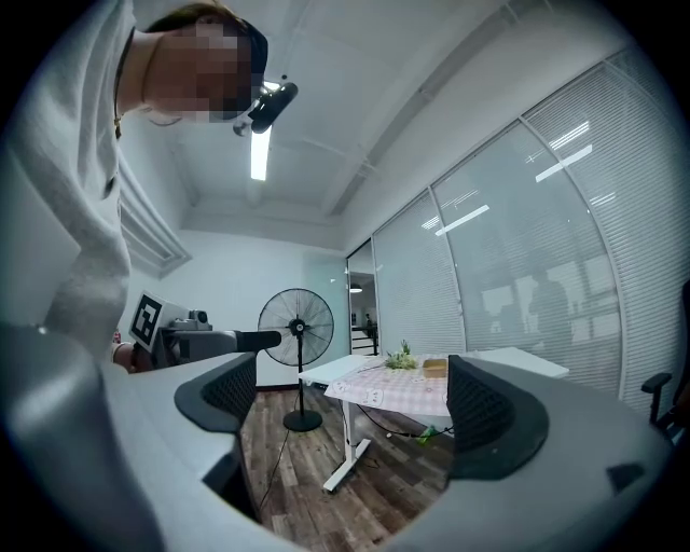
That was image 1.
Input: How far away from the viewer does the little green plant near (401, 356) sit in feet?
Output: 2.8 feet
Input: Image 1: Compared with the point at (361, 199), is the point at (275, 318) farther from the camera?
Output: no
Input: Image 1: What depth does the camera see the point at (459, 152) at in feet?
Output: 3.8 feet
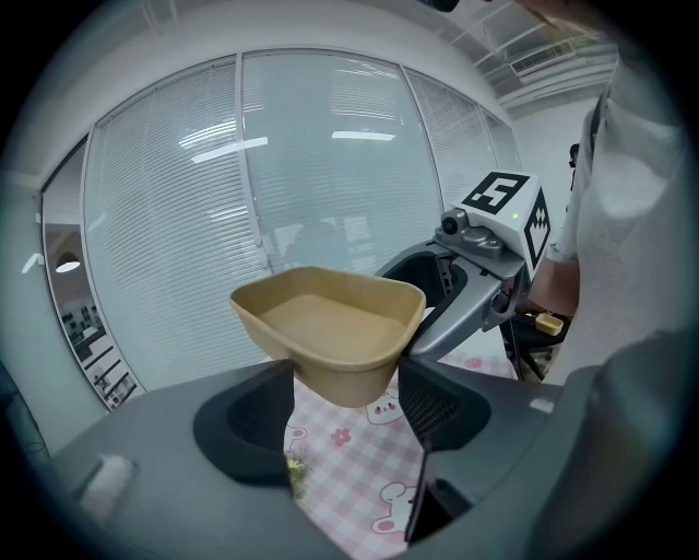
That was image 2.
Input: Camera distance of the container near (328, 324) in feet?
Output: 0.5 feet
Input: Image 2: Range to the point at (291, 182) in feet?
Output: 2.1 feet
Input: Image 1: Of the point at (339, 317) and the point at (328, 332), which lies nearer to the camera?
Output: the point at (328, 332)
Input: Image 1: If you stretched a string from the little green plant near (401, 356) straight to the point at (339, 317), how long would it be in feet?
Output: 6.6 feet
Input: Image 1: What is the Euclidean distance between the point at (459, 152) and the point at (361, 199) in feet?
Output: 6.1 feet
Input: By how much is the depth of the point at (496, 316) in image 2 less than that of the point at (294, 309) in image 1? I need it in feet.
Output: 4.9 feet
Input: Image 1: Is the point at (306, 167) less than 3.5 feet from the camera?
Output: no
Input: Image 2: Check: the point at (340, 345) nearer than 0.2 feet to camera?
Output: no
